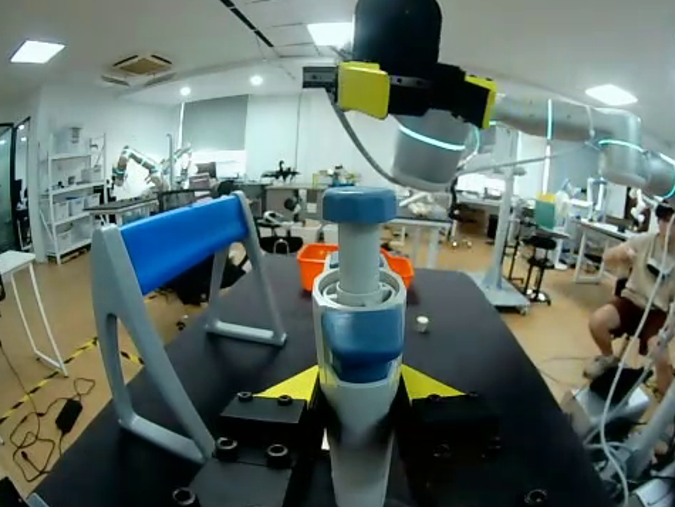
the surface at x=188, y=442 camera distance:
0.28 m
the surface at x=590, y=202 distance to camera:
3.64 m
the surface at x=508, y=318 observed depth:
2.15 m
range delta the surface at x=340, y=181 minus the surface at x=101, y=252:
4.06 m
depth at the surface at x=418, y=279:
0.89 m
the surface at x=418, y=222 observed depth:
2.00 m
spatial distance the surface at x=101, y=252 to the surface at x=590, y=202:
5.62 m
